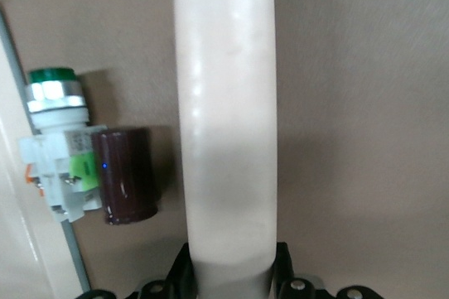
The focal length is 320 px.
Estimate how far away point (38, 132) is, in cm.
19.3
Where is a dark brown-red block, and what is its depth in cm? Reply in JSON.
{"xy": [126, 175], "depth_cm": 16.2}
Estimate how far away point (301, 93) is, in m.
0.17
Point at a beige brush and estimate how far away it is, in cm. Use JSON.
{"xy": [224, 108], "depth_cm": 11.6}
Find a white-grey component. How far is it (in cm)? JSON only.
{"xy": [60, 150], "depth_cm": 15.7}
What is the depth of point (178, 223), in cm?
19.1
